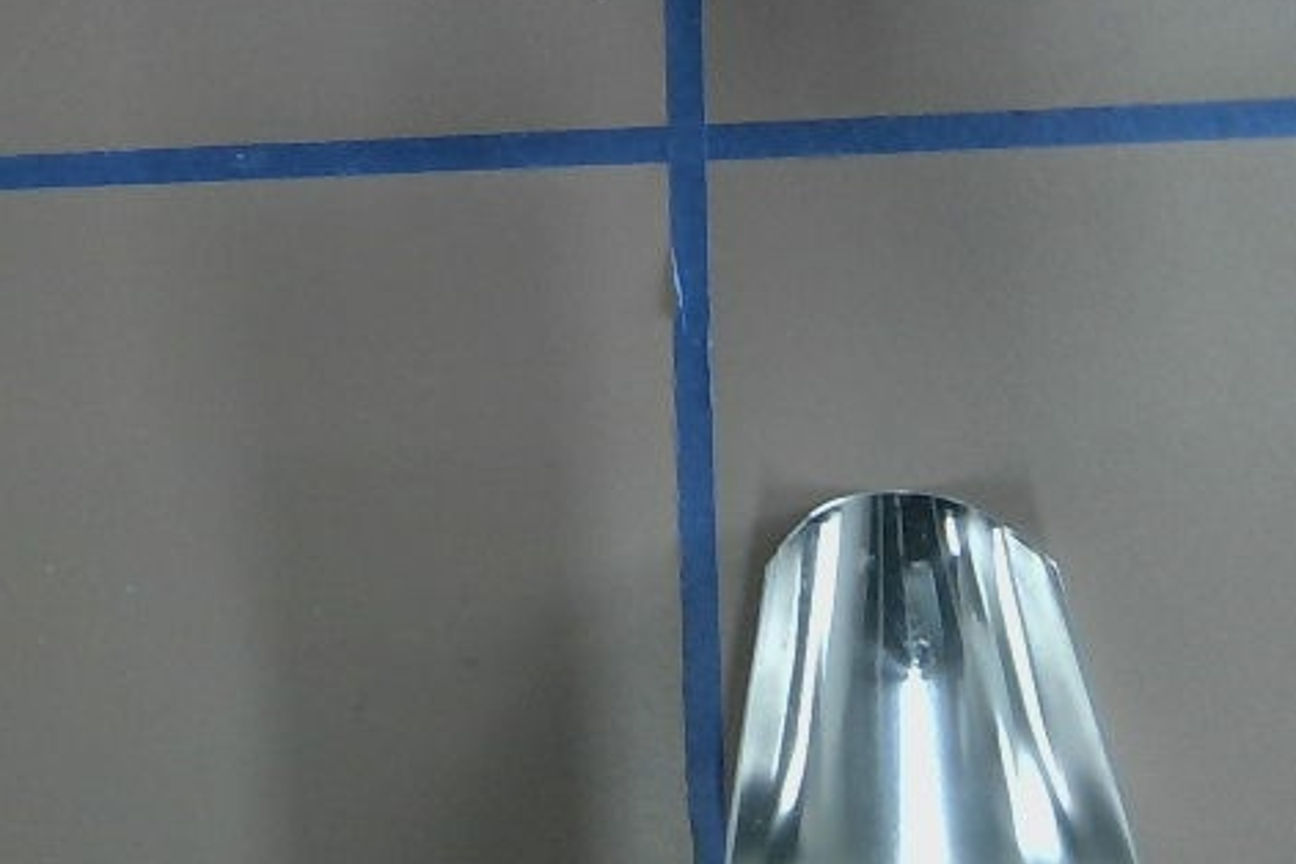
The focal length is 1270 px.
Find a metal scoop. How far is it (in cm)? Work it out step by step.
Location: (925, 769)
Opposite edges: (747, 700), (1088, 700)
Span in the image = 1088 - 747 = 341 px
Actual span: about 8.3 cm
Distance = focal length * actual span / span in the image = 1270 * 8.3 / 341 = 30.9 cm
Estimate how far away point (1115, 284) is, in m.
0.33
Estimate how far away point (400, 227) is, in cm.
34.9
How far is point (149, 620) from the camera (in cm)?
35.4
